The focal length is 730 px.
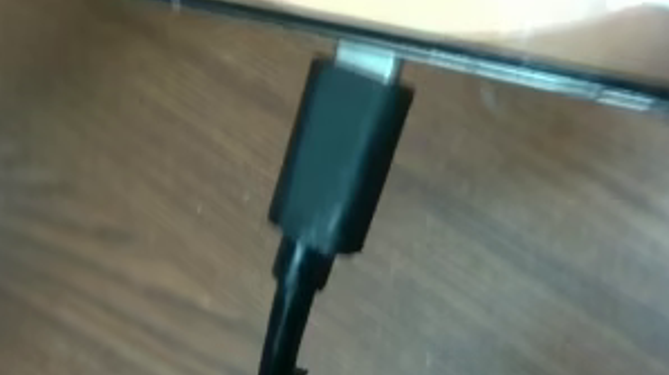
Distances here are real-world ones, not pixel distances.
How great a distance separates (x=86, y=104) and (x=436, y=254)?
192mm

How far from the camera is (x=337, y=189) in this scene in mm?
81

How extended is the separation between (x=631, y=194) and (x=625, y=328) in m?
0.048

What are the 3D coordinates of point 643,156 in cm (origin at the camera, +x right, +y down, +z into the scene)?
(11.0, -1.2, 27.0)

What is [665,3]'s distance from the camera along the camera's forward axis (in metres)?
0.063

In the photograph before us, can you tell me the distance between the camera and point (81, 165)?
0.356 metres

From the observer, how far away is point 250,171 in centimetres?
32.3

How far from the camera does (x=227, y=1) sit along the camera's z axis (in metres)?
0.081

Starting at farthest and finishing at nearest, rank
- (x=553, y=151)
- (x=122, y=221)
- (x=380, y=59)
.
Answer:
(x=122, y=221) → (x=553, y=151) → (x=380, y=59)

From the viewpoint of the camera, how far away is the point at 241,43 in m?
0.333

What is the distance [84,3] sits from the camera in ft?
1.210

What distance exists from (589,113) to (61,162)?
0.248 m

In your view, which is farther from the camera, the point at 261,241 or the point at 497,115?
the point at 261,241

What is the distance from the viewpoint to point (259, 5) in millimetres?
79

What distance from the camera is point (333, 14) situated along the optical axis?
7.6cm

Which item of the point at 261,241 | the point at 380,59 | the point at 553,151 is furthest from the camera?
the point at 261,241

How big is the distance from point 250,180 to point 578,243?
137 millimetres

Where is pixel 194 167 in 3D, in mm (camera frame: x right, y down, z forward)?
(-65, -10, 333)

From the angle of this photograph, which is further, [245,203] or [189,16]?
[189,16]

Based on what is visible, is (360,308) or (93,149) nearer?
(360,308)

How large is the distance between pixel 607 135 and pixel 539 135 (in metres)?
0.023

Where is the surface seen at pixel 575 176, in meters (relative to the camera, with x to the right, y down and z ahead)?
(0.088, -0.004, 0.276)

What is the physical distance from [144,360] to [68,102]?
0.137 metres
